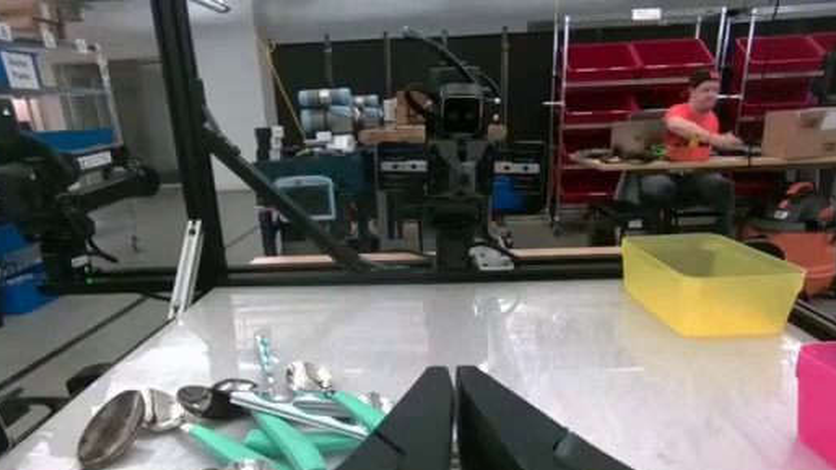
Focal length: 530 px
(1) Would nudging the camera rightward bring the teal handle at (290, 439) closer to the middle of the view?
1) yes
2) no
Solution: 2
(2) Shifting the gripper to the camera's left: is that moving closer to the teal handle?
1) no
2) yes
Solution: 2
